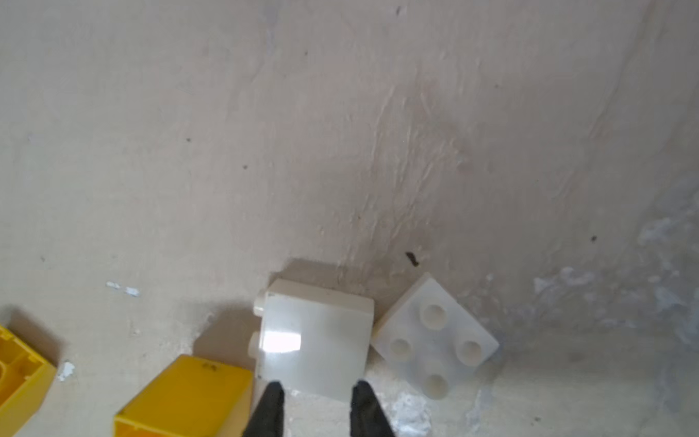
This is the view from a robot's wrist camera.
the yellow brick at (172, 432) or the studded white brick at (434, 343) nearer camera: the yellow brick
nearer item, pixel (100, 413) vs the cream brick at (317, 340): the cream brick at (317, 340)
measured depth of pixel (262, 350): 12 cm
pixel (589, 317) camera depth: 13 cm
